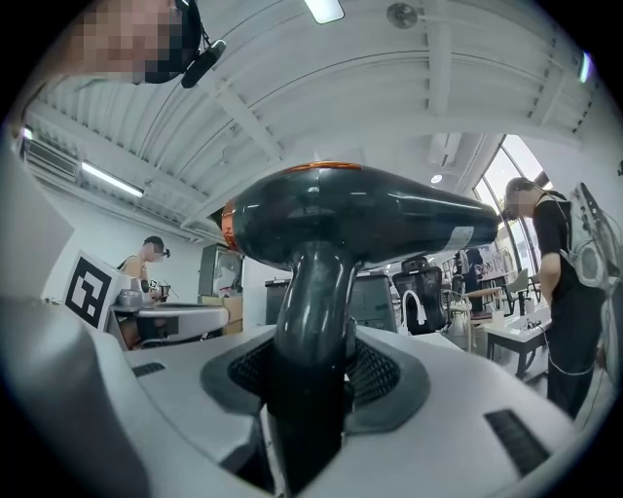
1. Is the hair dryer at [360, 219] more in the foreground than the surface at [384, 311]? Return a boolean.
True
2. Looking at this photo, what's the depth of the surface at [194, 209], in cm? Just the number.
234.6
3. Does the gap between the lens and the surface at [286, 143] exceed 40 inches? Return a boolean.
True
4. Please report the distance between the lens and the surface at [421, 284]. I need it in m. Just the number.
1.302
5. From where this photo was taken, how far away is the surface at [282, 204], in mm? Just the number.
90
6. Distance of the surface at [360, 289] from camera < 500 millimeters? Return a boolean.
False
